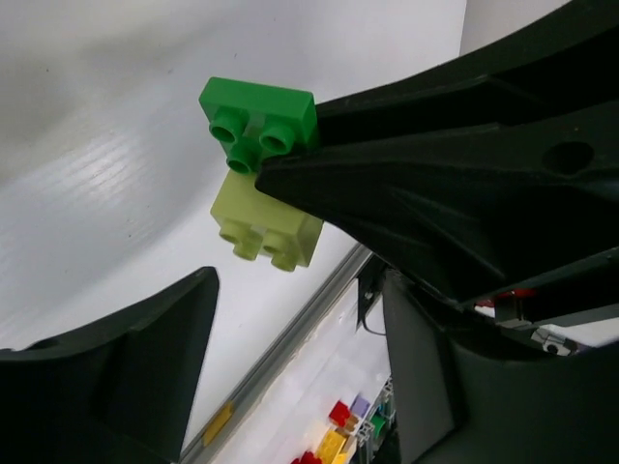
The green studded brick near column 257, row 111 is how far from the camera?
10.1 centimeters
Looking at the image, how far left or right of the fingertips is the pale yellow-green brick near column 266, row 227?
0.8 centimeters left
teleop check: sideways distance from claw to the green studded brick near column 257, row 111?
0.8 centimeters left
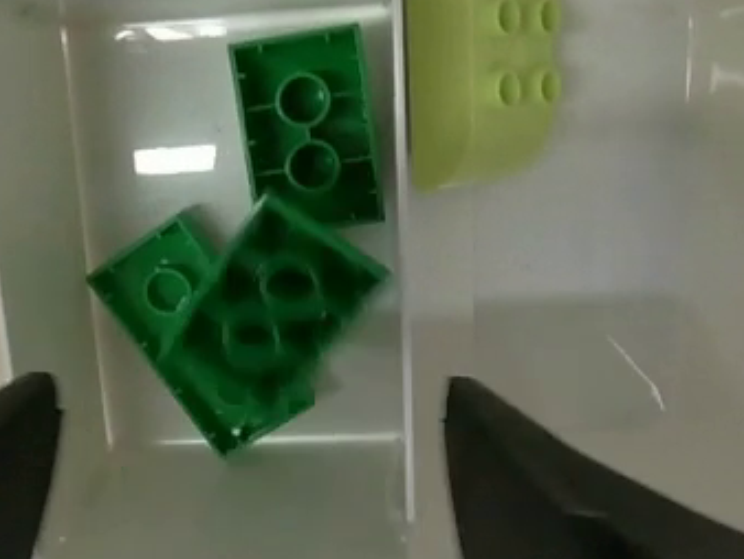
The white plastic tray near column 703, row 315 is how far from the camera?
23.5 centimeters
Looking at the image, how far left or right of the fingertips is the white plastic tray near column 703, row 315?
12.1 centimeters right
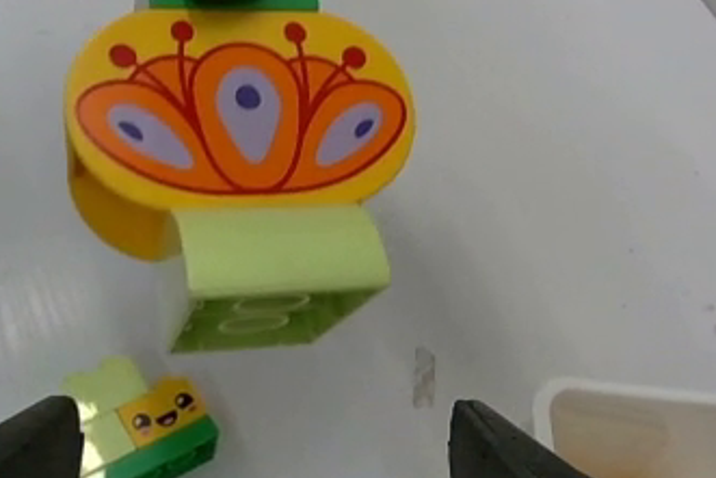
The joined pale brick near column 280, row 277 is how far from the camera?
12.8 centimeters
Looking at the image, how far left or right of the fingertips is the joined pale brick near column 280, row 277?
0.4 centimeters right
